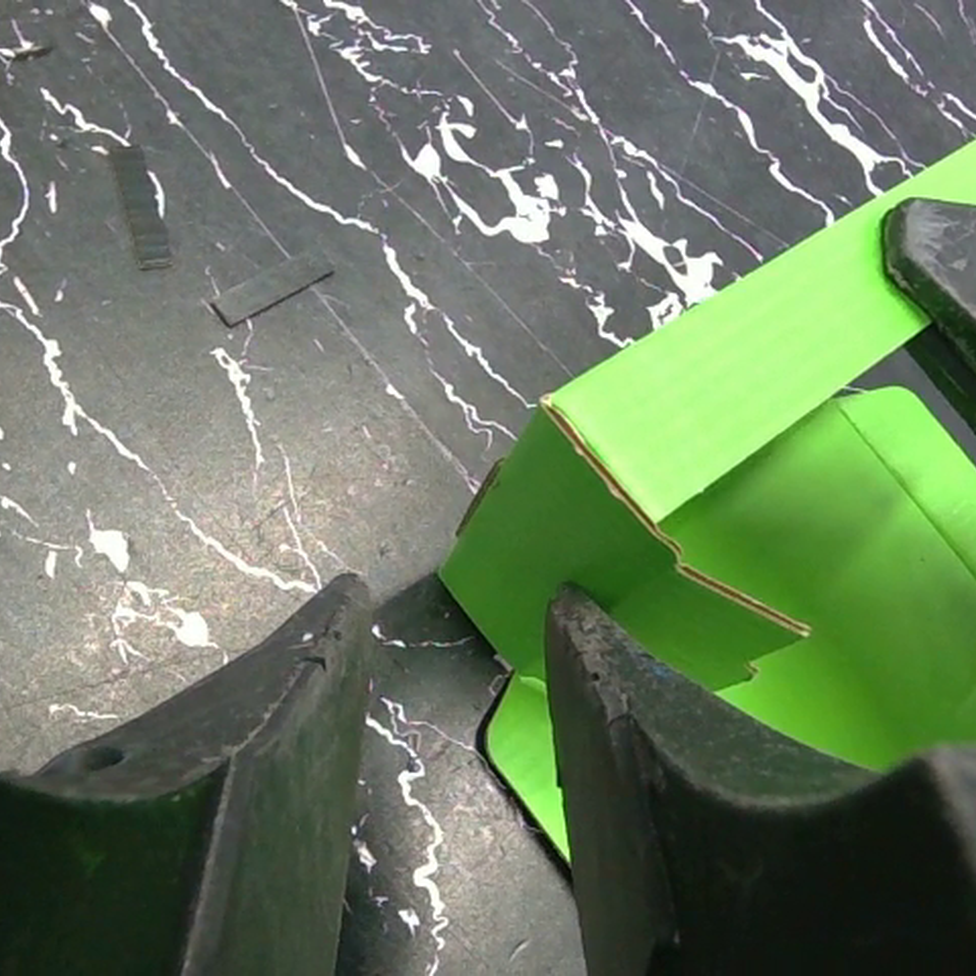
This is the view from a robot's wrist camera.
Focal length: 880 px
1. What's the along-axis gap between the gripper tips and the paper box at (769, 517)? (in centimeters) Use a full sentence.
The remaining forward travel before the fingers are even with the paper box at (769, 517) is 5.9 centimeters.
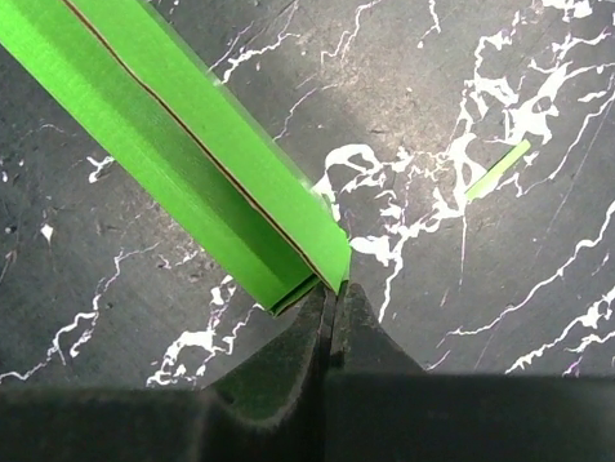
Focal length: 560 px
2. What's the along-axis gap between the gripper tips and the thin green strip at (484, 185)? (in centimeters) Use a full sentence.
The remaining forward travel before the fingers are even with the thin green strip at (484, 185) is 8.5 centimeters.
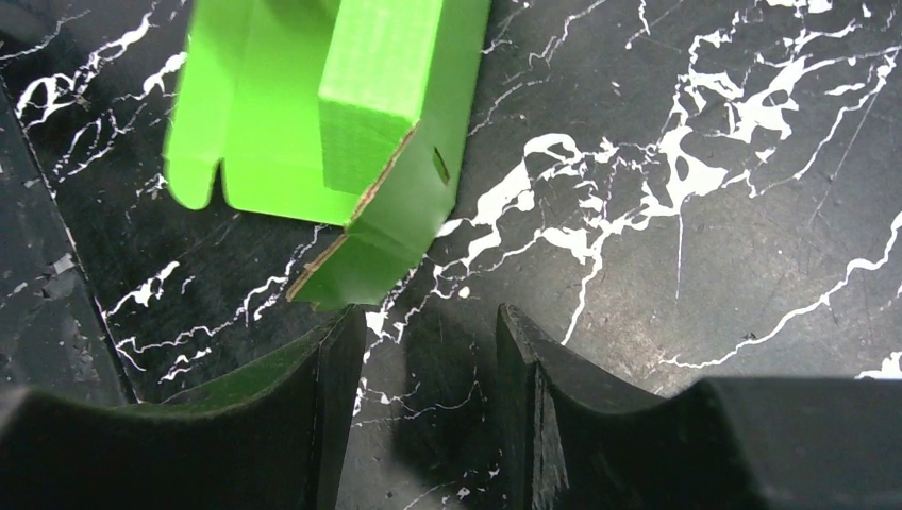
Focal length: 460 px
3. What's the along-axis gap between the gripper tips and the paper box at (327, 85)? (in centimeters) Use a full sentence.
The remaining forward travel before the fingers are even with the paper box at (327, 85) is 1.4 centimeters.
